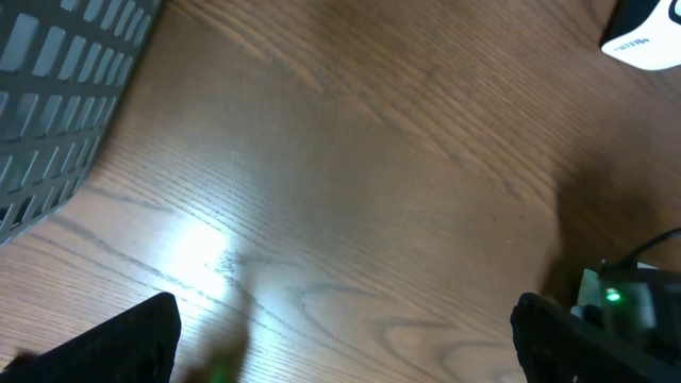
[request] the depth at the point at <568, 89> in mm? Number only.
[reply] 413
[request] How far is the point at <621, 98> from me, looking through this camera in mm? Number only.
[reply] 429
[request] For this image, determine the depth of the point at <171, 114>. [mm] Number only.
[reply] 338
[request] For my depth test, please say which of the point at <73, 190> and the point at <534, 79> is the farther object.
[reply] point at <534, 79>
